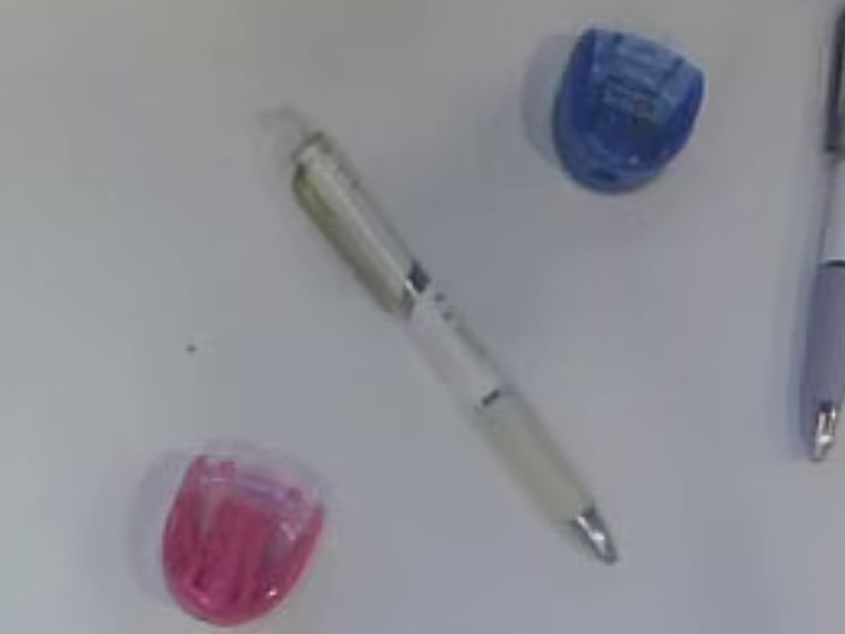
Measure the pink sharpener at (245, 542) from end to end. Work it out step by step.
Physical size ≈ 4.0 cm
Opposite edges: (163, 518), (312, 563)
Size in the image = √((312 - 163)² + (563 - 518)²) = 156 px
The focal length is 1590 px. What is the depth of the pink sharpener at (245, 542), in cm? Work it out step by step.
Depth = focal length · physical size / size in the image = 1590 · 4.0 / 156 = 40.8 cm
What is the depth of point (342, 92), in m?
0.437
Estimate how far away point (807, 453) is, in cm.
44.2
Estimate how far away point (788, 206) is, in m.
0.452
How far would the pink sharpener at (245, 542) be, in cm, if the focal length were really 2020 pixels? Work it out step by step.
Depth = focal length · physical size / size in the image = 2020 · 4.0 / 156 = 51.8 cm
